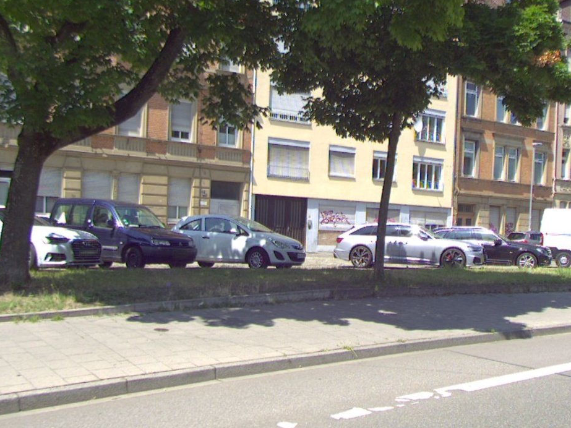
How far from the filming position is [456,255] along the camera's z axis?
18547mm

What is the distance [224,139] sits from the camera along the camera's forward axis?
96.6 ft

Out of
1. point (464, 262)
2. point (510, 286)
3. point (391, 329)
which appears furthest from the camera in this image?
point (464, 262)

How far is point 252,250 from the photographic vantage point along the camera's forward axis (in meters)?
15.7

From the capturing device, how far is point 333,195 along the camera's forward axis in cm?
3224

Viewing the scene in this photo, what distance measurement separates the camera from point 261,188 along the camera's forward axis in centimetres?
3002

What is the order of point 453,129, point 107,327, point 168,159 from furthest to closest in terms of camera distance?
1. point 453,129
2. point 168,159
3. point 107,327

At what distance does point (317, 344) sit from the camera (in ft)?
25.2

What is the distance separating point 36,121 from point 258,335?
4488 mm

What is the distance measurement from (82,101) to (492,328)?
7.20 metres

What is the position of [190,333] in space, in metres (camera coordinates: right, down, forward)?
(-1.23, 1.48, 7.87)

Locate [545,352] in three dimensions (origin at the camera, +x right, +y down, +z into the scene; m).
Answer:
(3.52, 1.81, 8.16)

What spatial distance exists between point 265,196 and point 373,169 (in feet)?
32.2

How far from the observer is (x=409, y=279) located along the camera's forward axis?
44.3 ft

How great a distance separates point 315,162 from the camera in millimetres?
31683

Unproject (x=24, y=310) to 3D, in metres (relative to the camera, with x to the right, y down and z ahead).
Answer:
(-3.49, 1.25, 8.24)

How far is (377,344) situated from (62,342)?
12.8 feet

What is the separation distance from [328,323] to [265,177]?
21.5 m

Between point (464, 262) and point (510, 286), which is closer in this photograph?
point (510, 286)

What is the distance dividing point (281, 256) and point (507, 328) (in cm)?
690

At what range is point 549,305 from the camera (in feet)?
40.0

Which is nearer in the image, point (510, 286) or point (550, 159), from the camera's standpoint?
point (510, 286)

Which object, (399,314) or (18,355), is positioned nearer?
(18,355)
